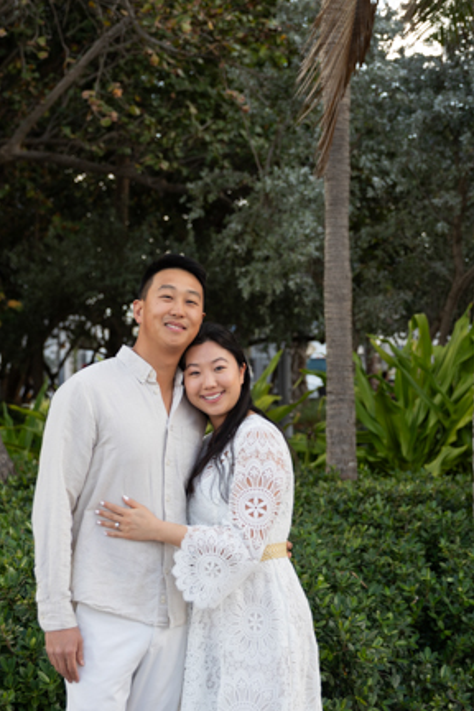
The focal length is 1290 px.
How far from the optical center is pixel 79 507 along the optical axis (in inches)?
138

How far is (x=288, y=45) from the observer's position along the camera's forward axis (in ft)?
48.7

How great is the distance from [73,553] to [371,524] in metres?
3.63

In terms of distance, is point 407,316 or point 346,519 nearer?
point 346,519

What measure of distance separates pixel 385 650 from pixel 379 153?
11417mm

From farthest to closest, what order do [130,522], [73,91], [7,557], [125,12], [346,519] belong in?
1. [73,91]
2. [125,12]
3. [346,519]
4. [7,557]
5. [130,522]

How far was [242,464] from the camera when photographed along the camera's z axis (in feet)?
11.4

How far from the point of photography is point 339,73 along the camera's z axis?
735cm

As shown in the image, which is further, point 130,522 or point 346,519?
point 346,519

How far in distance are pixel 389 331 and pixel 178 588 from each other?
13.7m

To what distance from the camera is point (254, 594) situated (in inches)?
138

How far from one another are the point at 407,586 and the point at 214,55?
9.34 meters

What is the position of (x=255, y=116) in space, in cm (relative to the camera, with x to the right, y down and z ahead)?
(22, -278, 1491)

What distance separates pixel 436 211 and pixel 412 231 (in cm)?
39

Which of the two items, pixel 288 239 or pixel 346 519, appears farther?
pixel 288 239

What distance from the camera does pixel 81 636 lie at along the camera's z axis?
11.3 ft

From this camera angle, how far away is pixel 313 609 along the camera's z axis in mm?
4930

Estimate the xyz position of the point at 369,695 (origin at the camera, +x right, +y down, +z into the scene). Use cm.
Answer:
(50, 128, 492)

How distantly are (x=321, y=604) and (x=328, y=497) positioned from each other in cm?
256

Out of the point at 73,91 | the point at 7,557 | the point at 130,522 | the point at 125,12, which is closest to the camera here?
the point at 130,522

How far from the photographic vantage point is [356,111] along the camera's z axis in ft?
51.1

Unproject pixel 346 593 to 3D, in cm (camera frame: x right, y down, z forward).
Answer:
(45, 98, 536)

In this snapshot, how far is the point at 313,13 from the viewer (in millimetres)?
14305
